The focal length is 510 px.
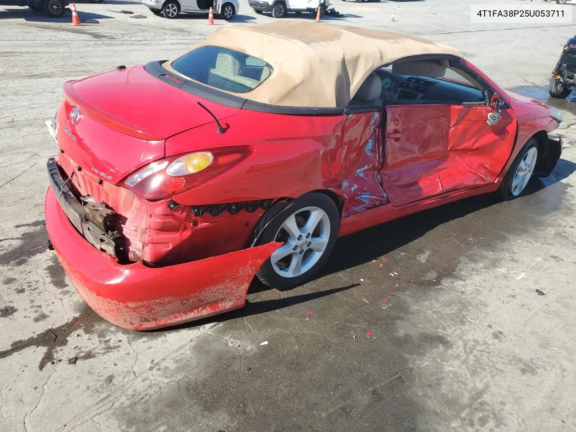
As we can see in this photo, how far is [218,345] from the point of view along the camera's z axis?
3.15 m

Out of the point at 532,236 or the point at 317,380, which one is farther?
the point at 532,236

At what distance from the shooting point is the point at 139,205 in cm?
291

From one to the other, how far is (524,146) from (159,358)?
4374 millimetres

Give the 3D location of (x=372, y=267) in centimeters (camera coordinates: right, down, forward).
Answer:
(69, 43, 416)

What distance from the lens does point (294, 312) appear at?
138 inches

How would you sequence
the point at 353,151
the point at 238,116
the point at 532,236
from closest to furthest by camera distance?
the point at 238,116
the point at 353,151
the point at 532,236

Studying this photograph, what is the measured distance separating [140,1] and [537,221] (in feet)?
52.1

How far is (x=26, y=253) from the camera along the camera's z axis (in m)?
3.91

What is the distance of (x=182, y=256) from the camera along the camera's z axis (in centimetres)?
303

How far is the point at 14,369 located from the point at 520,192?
536 cm

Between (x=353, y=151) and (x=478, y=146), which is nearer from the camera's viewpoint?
(x=353, y=151)

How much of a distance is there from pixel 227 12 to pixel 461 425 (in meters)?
18.4

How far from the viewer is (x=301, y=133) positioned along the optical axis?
11.0 ft

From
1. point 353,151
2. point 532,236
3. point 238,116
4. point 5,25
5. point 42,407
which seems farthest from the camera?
point 5,25

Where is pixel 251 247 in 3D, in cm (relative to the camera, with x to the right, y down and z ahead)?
(-24, 20, 328)

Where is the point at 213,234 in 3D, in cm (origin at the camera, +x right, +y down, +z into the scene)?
(-45, 11, 307)

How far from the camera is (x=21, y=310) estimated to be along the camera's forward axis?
10.9ft

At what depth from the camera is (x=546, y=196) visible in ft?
19.5

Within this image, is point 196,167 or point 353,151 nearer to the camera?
point 196,167

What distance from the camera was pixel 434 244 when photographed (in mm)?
4656

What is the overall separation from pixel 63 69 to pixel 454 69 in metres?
7.64

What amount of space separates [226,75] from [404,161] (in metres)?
1.70
